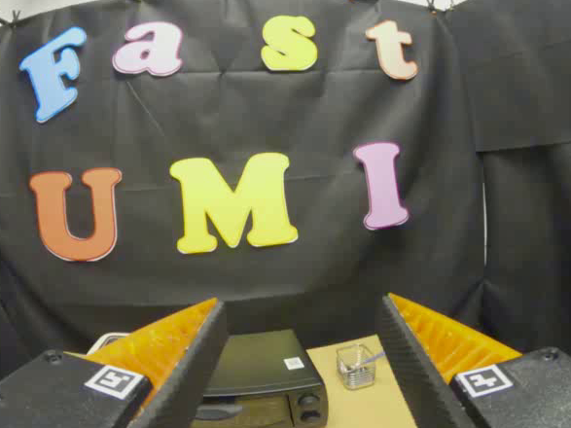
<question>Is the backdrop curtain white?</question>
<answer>No, it's black.</answer>
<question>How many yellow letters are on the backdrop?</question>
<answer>There are two yellow letters on the backdrop.</answer>
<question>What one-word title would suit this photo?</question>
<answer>Letters</answer>
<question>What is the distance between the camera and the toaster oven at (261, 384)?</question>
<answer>roughly 47.6 cm</answer>
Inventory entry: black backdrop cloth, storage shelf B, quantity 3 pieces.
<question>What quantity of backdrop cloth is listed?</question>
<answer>The listed quantity is 3 pieces.</answer>
